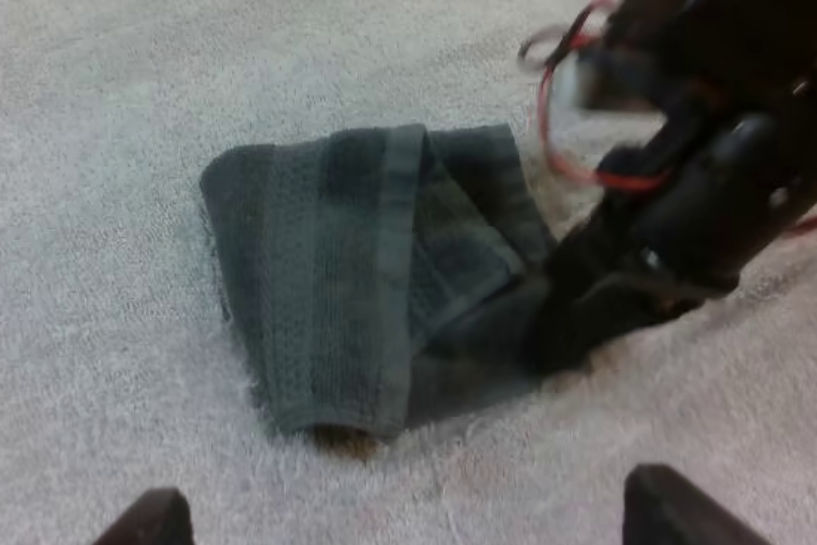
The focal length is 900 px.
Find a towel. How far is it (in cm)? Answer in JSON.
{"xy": [381, 253], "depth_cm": 39.3}
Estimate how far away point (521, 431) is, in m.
0.38
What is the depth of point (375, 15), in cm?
49.0
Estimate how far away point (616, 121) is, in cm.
47.2
